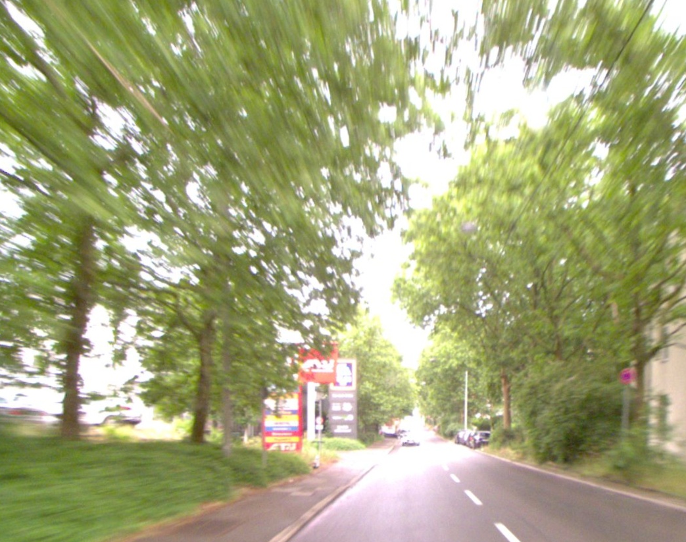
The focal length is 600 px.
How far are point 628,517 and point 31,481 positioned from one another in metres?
9.40

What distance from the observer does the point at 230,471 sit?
1498 centimetres

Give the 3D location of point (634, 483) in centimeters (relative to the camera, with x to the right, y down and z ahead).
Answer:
(713, 497, 1321)

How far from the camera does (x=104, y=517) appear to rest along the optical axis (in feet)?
26.5

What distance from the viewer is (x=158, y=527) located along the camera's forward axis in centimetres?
891

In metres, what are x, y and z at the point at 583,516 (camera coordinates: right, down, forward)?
(4.46, 4.40, 9.96)

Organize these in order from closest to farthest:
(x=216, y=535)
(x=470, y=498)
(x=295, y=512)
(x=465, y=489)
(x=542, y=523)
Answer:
1. (x=216, y=535)
2. (x=542, y=523)
3. (x=295, y=512)
4. (x=470, y=498)
5. (x=465, y=489)

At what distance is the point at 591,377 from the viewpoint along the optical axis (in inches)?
757

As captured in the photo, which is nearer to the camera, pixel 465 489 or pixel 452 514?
pixel 452 514

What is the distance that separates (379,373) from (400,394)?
9.84 feet

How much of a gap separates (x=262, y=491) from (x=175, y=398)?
9.53 meters

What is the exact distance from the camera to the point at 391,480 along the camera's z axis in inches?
757

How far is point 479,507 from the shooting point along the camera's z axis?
1187cm

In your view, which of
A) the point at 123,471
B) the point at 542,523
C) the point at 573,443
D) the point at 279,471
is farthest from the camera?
the point at 573,443

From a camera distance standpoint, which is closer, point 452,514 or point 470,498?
point 452,514

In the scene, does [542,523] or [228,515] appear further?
[228,515]

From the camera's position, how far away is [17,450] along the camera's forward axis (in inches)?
325

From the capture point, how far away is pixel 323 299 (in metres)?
20.1

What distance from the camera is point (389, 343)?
56824mm

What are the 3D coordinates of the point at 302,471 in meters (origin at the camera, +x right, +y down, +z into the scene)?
(-1.39, 6.72, 19.73)

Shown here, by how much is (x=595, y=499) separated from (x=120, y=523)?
9978 mm

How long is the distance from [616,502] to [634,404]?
260 inches

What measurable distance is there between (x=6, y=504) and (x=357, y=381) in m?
43.8
